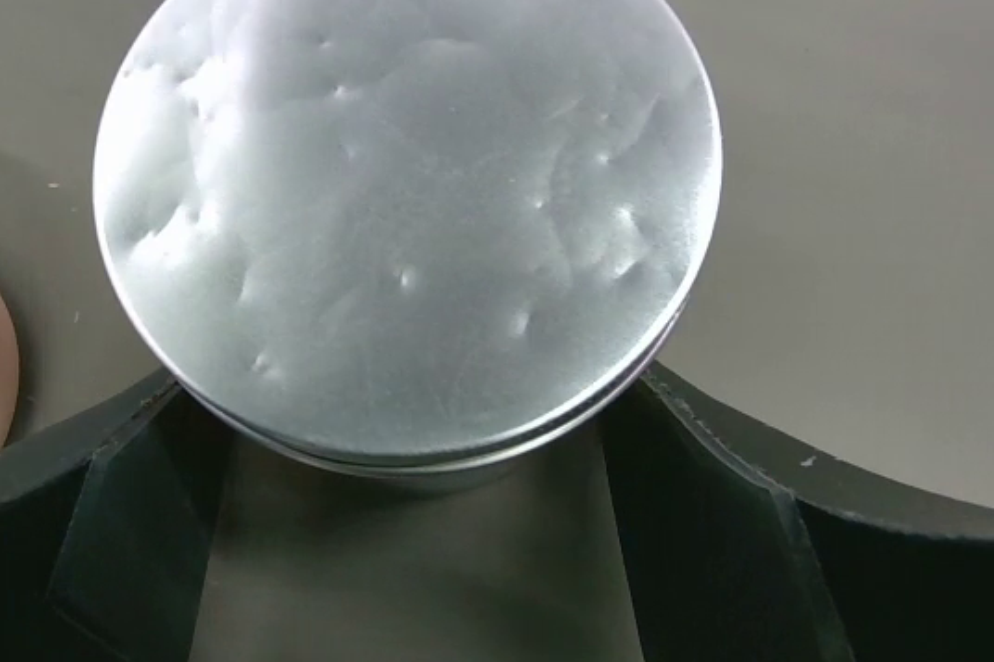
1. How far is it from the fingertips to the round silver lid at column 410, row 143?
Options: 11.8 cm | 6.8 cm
6.8 cm
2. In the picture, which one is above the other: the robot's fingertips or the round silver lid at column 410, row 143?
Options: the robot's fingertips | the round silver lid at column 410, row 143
the round silver lid at column 410, row 143
